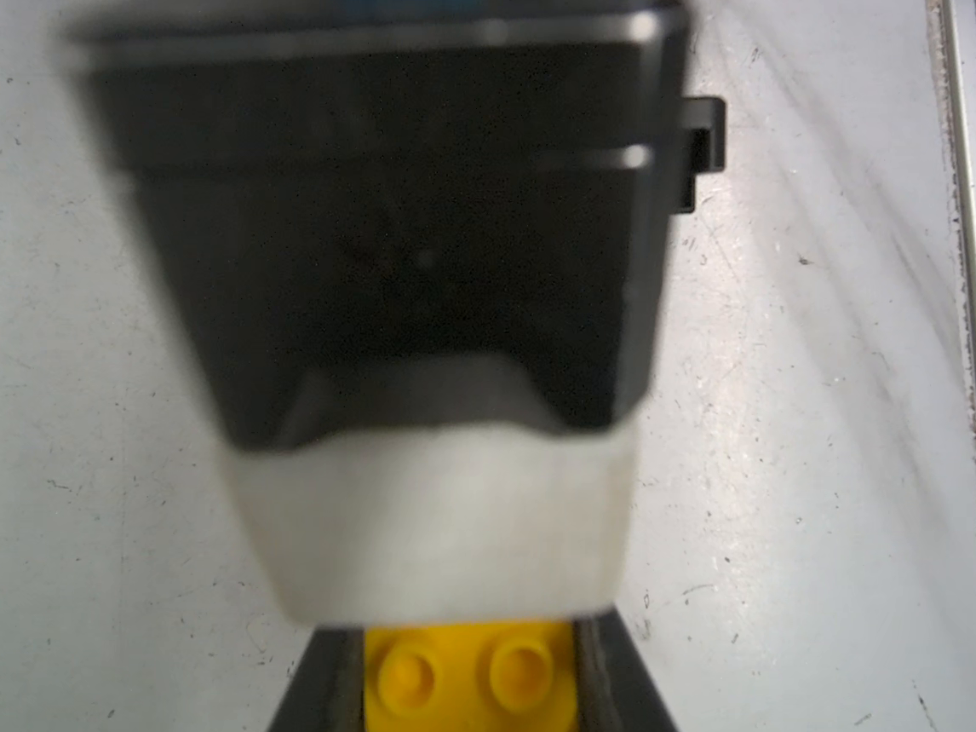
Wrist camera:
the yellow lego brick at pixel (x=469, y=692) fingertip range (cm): 1.4
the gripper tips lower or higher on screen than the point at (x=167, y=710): higher
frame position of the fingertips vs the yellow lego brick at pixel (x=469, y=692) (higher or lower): higher
